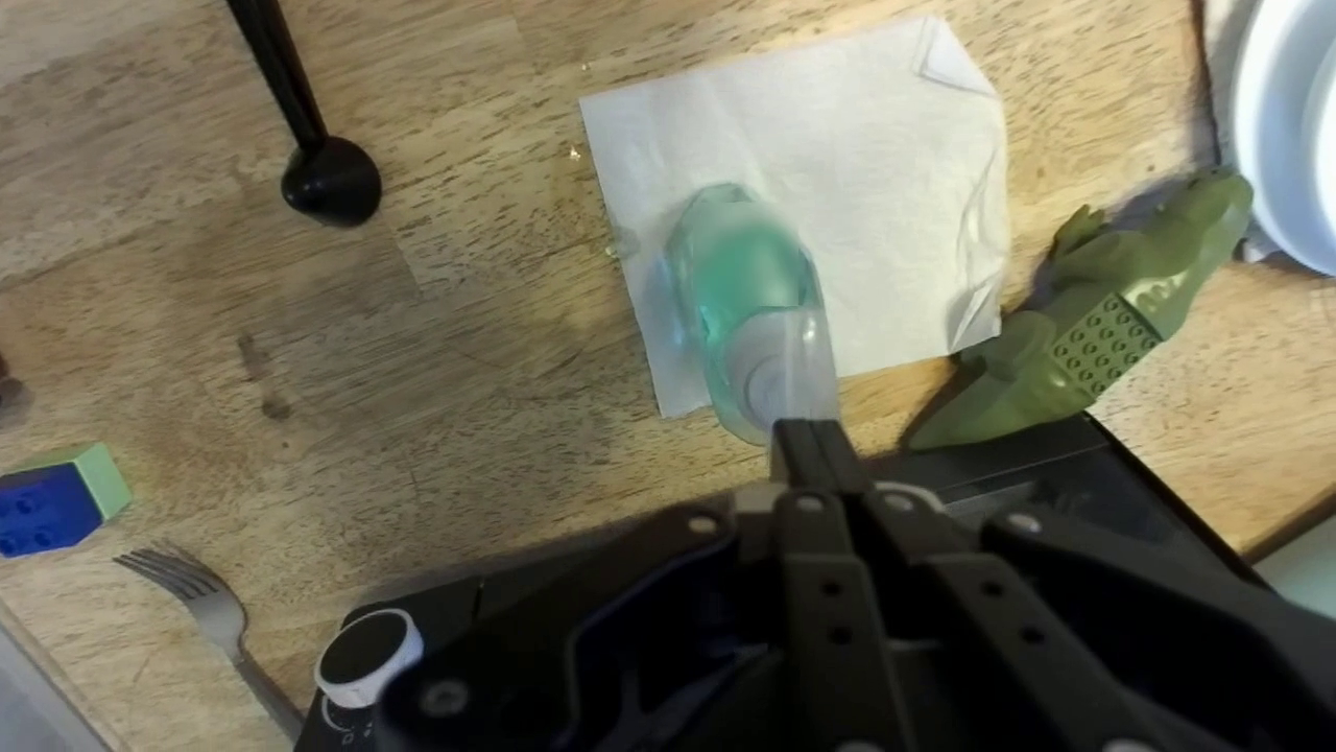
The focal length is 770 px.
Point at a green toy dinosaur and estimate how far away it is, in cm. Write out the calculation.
Location: (1087, 323)
Edges: (994, 438), (1201, 175)
Apparent span = √((1201 - 994)² + (438 - 175)²) = 335 px
Physical span ≈ 12.7 cm
Distance = focal length × physical span / apparent span = 770 × 12.7 / 335 = 29.2 cm
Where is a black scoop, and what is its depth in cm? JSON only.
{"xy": [331, 180], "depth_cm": 29.3}
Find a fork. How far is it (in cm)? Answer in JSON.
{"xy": [215, 612], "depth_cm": 39.4}
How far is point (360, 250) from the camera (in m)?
0.327
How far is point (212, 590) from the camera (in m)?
0.390
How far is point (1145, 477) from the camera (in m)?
0.301
